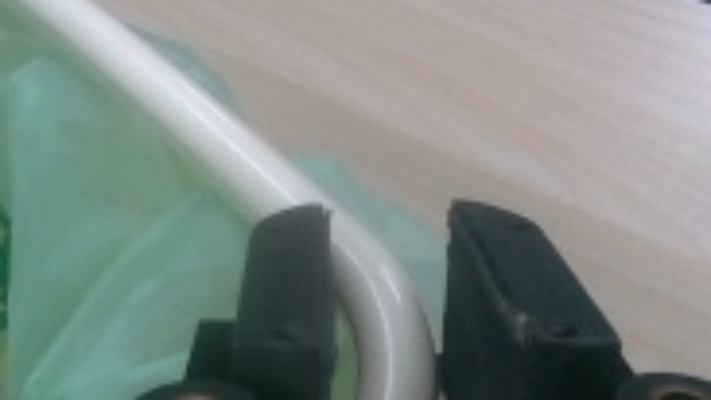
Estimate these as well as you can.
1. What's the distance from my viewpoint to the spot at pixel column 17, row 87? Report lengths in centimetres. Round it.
16
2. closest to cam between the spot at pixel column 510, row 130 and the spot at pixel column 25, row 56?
spot at pixel column 25, row 56
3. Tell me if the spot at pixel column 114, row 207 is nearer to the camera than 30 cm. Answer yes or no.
yes
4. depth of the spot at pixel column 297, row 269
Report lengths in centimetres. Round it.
8
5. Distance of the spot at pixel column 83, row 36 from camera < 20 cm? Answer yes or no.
yes
